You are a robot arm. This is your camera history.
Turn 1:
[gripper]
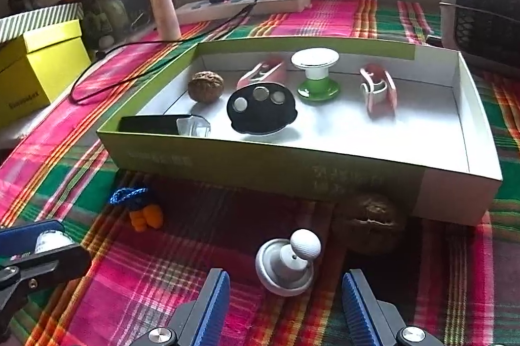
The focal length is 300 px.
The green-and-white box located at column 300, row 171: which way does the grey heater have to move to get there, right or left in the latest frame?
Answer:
left
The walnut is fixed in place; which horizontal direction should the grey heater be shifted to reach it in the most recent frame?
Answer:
left
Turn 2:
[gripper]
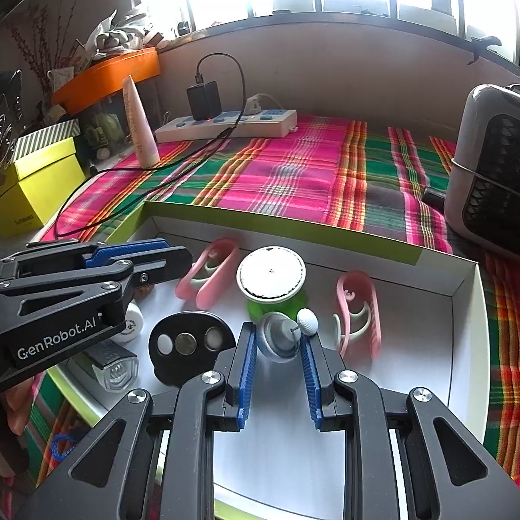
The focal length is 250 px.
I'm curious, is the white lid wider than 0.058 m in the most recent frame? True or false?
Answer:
false
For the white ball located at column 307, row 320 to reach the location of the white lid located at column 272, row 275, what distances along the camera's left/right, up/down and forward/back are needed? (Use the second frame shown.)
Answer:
left by 0.016 m, up by 0.019 m, forward by 0.013 m
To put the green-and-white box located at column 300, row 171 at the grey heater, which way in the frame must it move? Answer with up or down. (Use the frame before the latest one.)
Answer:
up
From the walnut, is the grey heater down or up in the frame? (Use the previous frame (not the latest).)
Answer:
up
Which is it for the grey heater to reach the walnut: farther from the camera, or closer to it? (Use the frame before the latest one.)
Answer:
closer
